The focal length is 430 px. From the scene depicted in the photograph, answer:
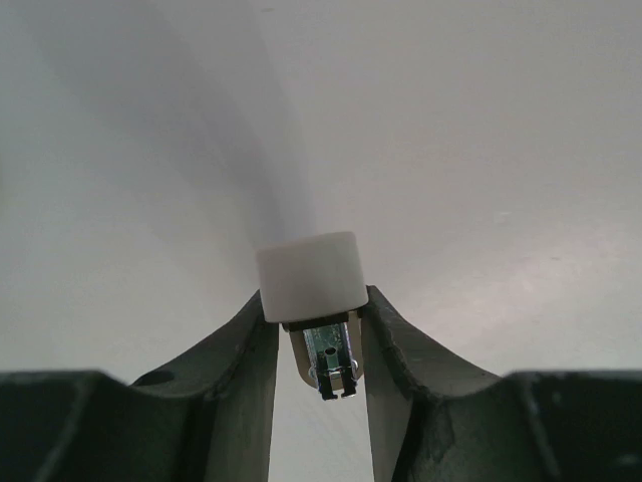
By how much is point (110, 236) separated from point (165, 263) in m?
0.026

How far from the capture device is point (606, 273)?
0.200 metres

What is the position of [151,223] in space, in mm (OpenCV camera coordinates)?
(-75, -8, 193)

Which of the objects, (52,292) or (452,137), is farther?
(52,292)

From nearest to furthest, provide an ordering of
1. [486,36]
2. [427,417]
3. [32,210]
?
[427,417], [486,36], [32,210]

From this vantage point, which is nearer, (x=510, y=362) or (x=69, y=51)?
(x=69, y=51)

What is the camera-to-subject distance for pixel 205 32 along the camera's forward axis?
16.9 centimetres

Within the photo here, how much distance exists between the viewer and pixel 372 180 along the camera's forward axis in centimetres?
18.7

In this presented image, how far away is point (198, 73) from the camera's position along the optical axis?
17.4 centimetres

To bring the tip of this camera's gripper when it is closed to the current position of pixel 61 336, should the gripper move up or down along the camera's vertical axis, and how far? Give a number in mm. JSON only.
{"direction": "down", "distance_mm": 28}

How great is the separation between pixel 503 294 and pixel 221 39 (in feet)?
0.547

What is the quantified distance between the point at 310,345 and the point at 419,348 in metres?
0.052

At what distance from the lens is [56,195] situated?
0.622 feet

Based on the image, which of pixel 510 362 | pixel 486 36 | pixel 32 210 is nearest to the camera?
pixel 486 36

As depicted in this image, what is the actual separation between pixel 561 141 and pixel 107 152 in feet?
0.631

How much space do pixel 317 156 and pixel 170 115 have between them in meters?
0.063

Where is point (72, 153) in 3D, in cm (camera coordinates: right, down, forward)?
(-10.5, -3.7, 18.4)

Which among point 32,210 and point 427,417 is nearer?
point 427,417

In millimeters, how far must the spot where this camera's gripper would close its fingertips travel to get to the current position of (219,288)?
72

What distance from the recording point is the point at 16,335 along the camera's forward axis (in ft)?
0.692

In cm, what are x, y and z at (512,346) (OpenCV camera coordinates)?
(9.5, 5.2, 21.2)

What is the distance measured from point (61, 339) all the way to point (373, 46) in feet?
0.648

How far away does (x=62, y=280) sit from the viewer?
7.95 inches

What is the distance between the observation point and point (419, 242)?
19.6cm

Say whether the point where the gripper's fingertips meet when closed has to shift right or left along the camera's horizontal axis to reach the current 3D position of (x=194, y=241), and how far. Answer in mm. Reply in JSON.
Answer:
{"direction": "left", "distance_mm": 57}

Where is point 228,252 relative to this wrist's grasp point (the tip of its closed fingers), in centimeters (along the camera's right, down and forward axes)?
(-4.2, -1.3, 4.8)

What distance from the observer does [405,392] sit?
62 mm
